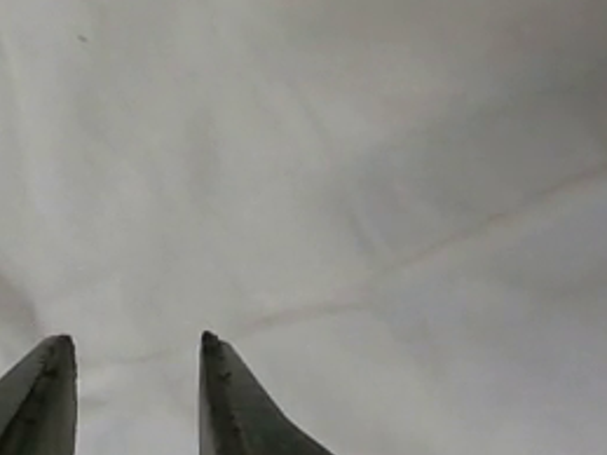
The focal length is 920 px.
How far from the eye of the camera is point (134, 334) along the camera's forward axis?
9.37 inches

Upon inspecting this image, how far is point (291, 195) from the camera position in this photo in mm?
221

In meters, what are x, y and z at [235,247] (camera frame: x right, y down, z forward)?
(-0.017, 0.005, 0.227)

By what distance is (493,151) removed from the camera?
210 mm

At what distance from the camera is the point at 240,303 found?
0.230m

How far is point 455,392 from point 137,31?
0.376 ft

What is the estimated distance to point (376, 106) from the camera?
21.2 cm

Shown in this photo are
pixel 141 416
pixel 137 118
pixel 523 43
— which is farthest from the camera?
pixel 141 416

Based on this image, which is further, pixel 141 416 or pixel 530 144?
pixel 141 416

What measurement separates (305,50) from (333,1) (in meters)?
0.012

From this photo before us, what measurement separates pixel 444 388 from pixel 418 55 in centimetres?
7.8

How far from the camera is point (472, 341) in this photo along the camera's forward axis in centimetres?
22.1

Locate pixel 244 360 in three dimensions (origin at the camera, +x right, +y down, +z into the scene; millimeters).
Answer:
(-15, 34, 234)

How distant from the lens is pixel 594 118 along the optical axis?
205 mm

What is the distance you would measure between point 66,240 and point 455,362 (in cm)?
10.1

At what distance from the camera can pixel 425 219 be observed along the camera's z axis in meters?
0.217

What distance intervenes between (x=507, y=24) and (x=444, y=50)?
0.014m

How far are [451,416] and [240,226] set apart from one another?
6.8cm

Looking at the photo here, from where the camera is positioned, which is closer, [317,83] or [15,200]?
[317,83]

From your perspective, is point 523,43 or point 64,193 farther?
point 64,193

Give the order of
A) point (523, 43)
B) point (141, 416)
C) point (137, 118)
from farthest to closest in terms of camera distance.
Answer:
point (141, 416) → point (137, 118) → point (523, 43)

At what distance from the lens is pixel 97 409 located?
246mm

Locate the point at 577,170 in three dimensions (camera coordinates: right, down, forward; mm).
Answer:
(58, -12, 208)
